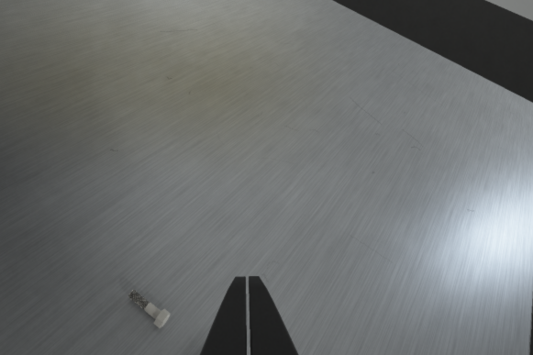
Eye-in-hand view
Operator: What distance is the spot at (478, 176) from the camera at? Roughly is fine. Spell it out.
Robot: Twenty-seven centimetres
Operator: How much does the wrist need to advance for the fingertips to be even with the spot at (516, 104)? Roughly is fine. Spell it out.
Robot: Twenty-six centimetres
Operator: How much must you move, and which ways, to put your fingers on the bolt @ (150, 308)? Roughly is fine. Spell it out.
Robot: Four centimetres to the left, three centimetres down and two centimetres forward
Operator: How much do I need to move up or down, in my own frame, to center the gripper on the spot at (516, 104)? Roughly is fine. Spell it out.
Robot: Five centimetres up
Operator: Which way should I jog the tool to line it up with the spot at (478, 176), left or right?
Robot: Right
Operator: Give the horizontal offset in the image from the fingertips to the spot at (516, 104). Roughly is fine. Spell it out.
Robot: Thirty-one centimetres to the right
